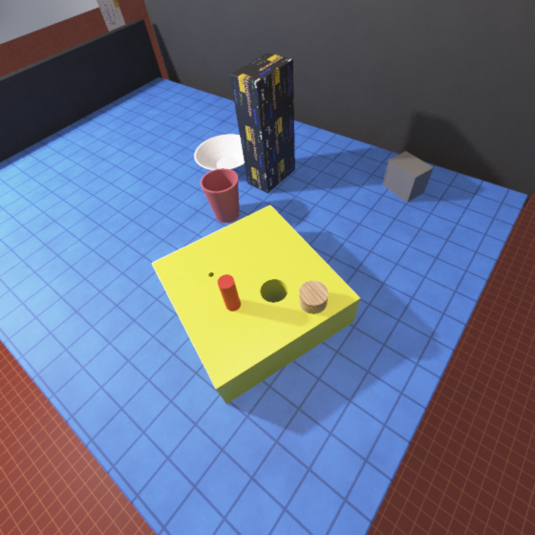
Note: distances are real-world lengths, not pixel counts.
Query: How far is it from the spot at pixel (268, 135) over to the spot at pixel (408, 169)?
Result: 25.2 centimetres
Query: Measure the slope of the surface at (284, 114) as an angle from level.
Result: 90°
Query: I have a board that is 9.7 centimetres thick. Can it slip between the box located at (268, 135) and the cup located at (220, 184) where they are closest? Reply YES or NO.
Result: NO
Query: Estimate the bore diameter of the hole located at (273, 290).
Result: 3.8 centimetres
